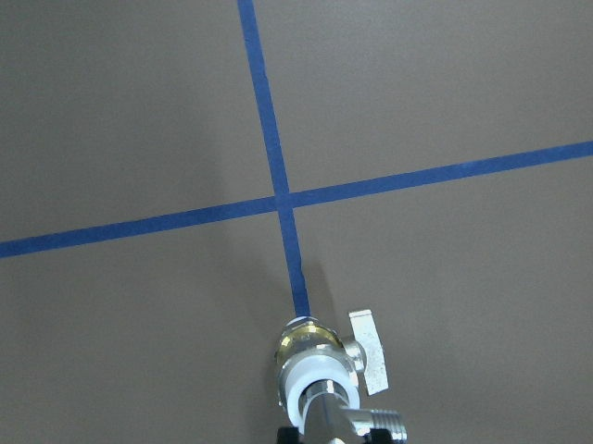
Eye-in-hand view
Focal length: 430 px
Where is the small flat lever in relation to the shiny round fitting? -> The lever is on the right side of the shiny round fitting.
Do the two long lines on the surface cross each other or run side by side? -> The two lines cross each other.
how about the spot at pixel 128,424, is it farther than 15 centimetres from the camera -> Yes
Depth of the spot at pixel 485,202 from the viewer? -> 28.9 centimetres
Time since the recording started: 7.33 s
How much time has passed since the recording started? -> 7.33 s
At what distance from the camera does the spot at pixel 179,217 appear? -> 27.9 centimetres
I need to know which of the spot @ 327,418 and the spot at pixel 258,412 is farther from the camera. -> The spot at pixel 258,412
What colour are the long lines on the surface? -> The long lines are blue.
